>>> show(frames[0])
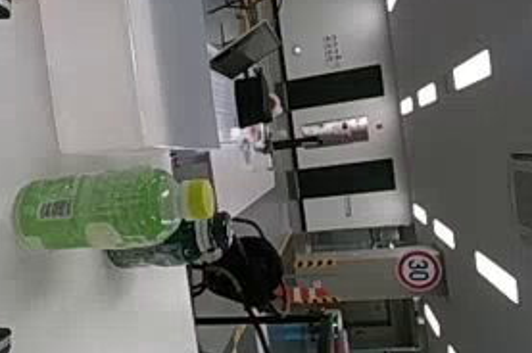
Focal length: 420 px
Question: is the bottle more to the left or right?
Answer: Left.

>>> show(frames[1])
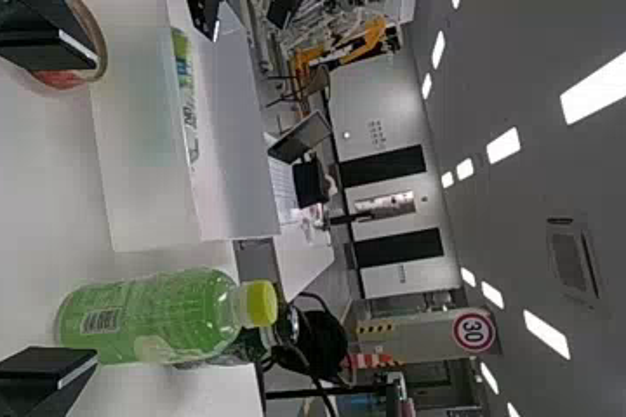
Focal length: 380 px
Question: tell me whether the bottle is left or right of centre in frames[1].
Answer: Left.

